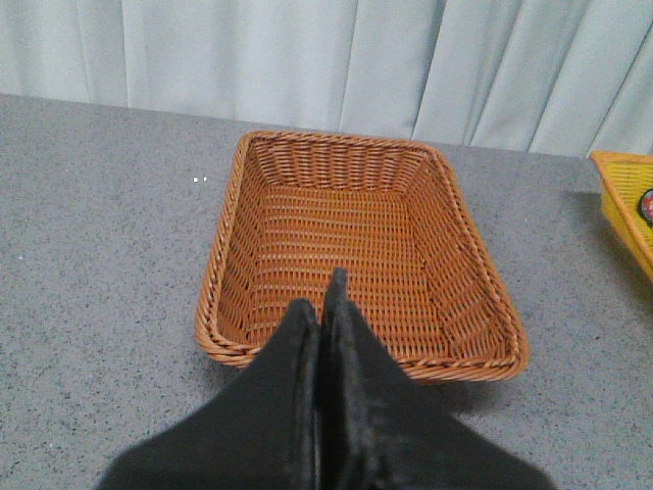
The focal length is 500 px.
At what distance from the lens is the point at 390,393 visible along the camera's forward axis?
0.254ft

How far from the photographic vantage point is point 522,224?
622 millimetres

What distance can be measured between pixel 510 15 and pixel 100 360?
2.091ft

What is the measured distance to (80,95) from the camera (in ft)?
2.425

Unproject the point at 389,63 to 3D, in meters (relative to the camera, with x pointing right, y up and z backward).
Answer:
(0.087, 0.224, -0.708)

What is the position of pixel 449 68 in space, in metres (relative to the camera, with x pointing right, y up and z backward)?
(0.172, 0.216, -0.708)

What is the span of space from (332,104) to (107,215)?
361 mm

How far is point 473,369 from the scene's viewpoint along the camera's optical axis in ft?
1.140

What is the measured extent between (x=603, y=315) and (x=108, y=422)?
457 millimetres

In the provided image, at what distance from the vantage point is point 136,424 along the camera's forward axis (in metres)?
0.356

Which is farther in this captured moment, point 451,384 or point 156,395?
point 451,384

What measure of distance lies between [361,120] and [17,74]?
500 millimetres

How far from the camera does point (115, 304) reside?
1.445 ft

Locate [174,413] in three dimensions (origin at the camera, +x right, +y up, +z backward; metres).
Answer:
(-0.110, -0.138, -0.364)

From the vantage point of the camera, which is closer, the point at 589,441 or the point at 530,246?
the point at 589,441

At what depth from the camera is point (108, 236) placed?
1.679 feet

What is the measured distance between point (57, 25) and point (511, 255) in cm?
65.3

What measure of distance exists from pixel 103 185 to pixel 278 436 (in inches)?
22.84

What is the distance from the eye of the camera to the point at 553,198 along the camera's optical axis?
2.243ft

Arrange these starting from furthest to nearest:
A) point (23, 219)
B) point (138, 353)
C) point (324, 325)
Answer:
1. point (23, 219)
2. point (138, 353)
3. point (324, 325)

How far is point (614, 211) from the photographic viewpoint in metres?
0.590

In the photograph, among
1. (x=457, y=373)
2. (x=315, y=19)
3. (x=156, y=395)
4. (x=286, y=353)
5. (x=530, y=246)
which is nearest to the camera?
(x=286, y=353)

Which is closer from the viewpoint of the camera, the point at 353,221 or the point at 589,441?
the point at 589,441
